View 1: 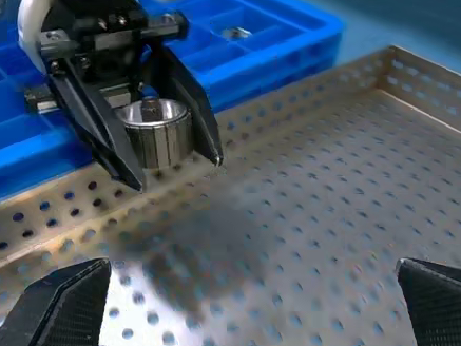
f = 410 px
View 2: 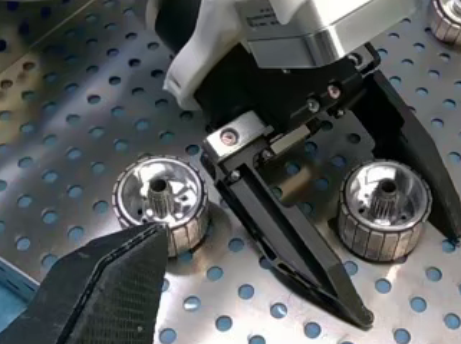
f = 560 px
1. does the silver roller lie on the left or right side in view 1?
left
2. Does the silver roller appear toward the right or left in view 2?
right
